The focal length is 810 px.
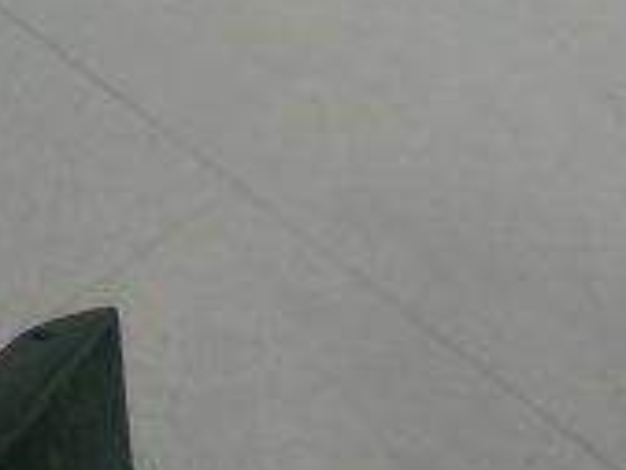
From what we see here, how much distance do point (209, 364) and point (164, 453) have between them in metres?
0.020

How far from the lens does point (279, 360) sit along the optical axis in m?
0.160

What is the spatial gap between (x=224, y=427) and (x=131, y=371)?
2.3cm

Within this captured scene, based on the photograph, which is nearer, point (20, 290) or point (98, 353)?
point (98, 353)

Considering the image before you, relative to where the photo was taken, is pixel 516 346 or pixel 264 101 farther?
pixel 264 101

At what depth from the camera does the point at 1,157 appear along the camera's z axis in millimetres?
198

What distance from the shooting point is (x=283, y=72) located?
21.7 cm

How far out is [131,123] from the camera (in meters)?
0.205

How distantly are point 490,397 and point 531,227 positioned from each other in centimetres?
4.6

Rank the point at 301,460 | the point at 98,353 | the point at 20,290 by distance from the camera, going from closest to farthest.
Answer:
the point at 98,353
the point at 301,460
the point at 20,290

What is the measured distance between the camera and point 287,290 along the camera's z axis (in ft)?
0.563

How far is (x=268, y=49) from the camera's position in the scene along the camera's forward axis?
0.223m

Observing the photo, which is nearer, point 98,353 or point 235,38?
point 98,353

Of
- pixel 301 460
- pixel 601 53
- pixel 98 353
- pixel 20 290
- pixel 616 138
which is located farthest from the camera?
pixel 601 53

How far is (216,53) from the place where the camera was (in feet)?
0.729

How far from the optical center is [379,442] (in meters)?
0.149

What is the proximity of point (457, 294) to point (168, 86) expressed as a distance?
9.5 centimetres

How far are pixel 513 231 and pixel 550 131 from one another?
0.036 m

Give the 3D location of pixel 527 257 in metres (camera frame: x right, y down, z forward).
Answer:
(0.048, 0.005, 0.177)

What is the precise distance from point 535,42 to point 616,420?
0.116m

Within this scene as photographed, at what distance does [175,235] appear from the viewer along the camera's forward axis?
182 mm

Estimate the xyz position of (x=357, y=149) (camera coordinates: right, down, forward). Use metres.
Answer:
(0.011, -0.020, 0.199)

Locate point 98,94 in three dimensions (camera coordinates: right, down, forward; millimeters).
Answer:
(-54, -35, 212)
